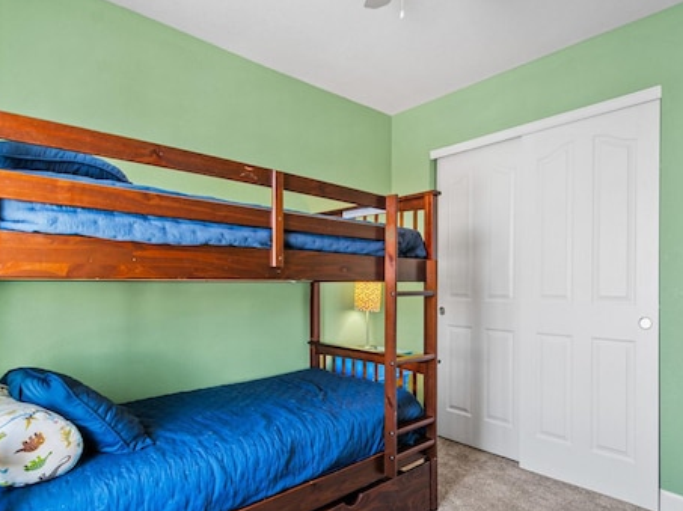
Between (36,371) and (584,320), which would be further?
(584,320)

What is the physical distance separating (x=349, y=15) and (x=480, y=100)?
4.09ft

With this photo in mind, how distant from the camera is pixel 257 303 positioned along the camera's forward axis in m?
2.70

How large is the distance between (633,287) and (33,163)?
9.10ft

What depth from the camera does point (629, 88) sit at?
99.4 inches

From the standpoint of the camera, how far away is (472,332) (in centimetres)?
320

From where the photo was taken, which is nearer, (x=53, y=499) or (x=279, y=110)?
(x=53, y=499)

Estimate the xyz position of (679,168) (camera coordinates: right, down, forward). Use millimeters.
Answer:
(1699, -430, 2318)

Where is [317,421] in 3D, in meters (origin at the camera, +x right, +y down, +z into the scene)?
(-0.10, 0.70, 1.78)

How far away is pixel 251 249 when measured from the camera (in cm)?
152

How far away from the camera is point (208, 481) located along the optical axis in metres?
1.35

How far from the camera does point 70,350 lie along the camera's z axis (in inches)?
76.8

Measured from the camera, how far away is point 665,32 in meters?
2.41

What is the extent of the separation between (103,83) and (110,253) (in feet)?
4.50

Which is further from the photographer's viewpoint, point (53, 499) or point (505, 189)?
point (505, 189)

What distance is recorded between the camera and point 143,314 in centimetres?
220

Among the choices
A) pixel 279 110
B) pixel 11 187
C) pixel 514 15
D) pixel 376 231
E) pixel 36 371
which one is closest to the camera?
pixel 11 187

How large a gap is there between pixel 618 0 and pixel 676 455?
2.30 metres

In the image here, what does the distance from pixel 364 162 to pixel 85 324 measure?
2.32m

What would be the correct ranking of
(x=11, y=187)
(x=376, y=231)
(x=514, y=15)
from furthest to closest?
1. (x=514, y=15)
2. (x=376, y=231)
3. (x=11, y=187)

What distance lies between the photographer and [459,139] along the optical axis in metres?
3.30

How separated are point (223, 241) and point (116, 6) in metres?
1.61

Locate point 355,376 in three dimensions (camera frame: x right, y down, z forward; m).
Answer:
(0.08, 0.75, 2.63)
